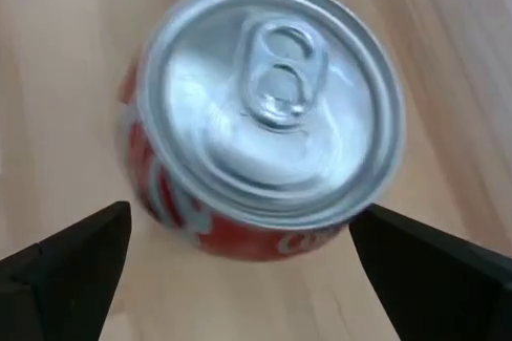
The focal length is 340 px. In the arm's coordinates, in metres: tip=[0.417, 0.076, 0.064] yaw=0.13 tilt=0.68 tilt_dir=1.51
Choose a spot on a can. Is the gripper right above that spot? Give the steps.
Can: at (262, 129)
Going straight down, the gripper lands at: (246, 212)
Offset right in the image ≈ -0.003 m
Offset up in the image ≈ 0.017 m
Image right, in the arm's axes = (cos(yaw), sin(yaw)) = (cos(0.13), sin(0.13)) = (0.992, 0.130)
Image up, in the arm's axes = (-sin(yaw), cos(yaw)) = (-0.130, 0.992)
Move = offset right * image right + offset up * image up = -0.003 * (0.992, 0.130) + 0.017 * (-0.130, 0.992) = (-0.005, 0.016) m
Target = tip + move = (0.417, 0.076) + (-0.005, 0.016) = (0.412, 0.092) m
Length of the move = sqrt((-0.005)^2 + 0.016^2) = 0.017 m
Lined up (within 0.02 m)? 0.017 < 0.02, so yes
